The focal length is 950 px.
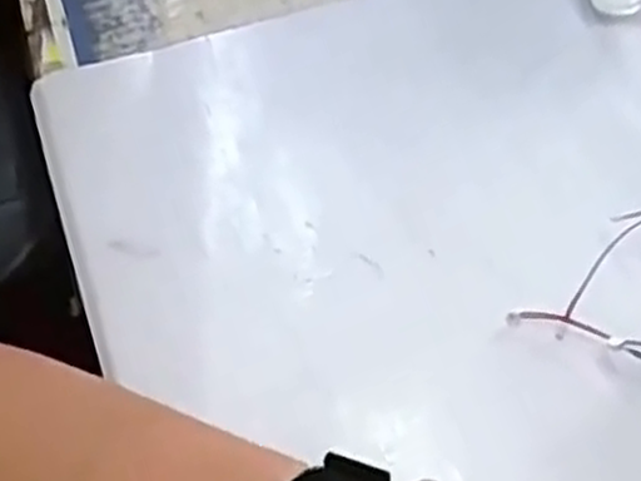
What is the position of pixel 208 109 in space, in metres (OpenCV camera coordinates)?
(-0.049, -0.058, 0.421)

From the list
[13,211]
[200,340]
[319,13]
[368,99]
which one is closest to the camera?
[200,340]

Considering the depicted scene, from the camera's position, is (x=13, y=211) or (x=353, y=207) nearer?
(x=353, y=207)

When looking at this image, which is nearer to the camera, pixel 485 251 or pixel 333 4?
pixel 485 251

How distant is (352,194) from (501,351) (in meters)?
0.090

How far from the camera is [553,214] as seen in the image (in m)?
0.369

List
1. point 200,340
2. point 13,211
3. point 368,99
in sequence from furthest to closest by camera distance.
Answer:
point 13,211 > point 368,99 > point 200,340

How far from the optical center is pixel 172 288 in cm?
37.9

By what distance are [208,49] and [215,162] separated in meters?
0.067

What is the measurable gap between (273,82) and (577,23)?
0.149m

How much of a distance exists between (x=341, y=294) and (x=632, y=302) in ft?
0.366

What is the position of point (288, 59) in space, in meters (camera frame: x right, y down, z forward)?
(-0.015, -0.084, 0.439)

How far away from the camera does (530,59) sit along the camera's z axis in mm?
426

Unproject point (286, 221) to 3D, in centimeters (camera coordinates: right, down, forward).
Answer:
(-1.4, -0.8, 39.0)

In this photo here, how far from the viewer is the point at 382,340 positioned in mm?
364

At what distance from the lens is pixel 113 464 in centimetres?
27.6

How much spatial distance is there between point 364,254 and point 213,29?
0.480 feet

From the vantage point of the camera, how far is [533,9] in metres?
0.449

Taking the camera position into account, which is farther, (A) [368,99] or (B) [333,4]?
(B) [333,4]

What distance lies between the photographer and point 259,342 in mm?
367

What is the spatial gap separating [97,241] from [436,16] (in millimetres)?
187

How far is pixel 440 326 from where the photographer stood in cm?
36.2

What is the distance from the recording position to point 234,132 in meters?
0.414
